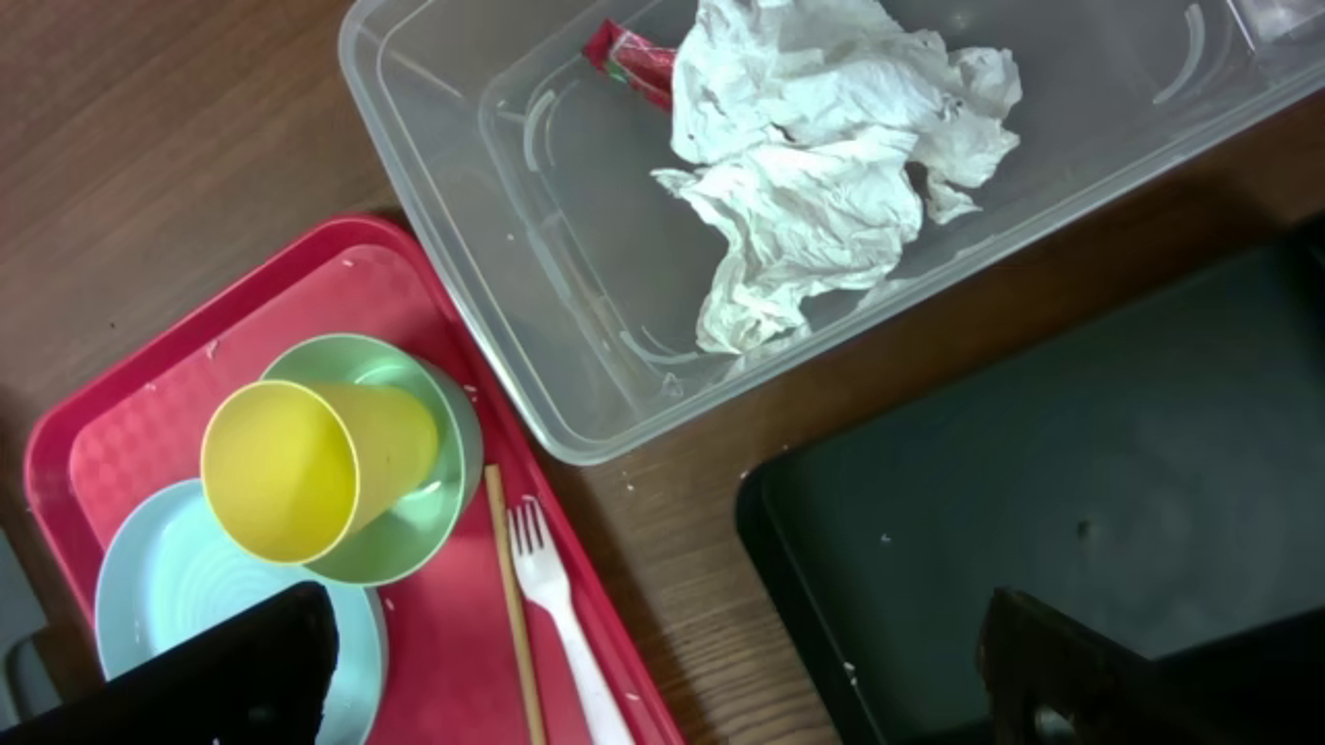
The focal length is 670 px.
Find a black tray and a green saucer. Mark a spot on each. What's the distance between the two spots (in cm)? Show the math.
Black tray: at (1098, 479), depth: about 29.2 cm
Green saucer: at (394, 547), depth: about 32.6 cm
Difference in the image plane: about 32.3 cm
Depth difference = 32.6 - 29.2 = 3.4 cm
Distance = sqrt(difference in the image plane^2 + depth difference^2) = sqrt(32.3^2 + 3.4^2) = 32.5 cm
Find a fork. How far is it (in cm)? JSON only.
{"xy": [541, 572], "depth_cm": 33.8}
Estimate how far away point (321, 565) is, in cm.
31.7
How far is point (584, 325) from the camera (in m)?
0.326
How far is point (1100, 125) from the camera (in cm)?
27.7
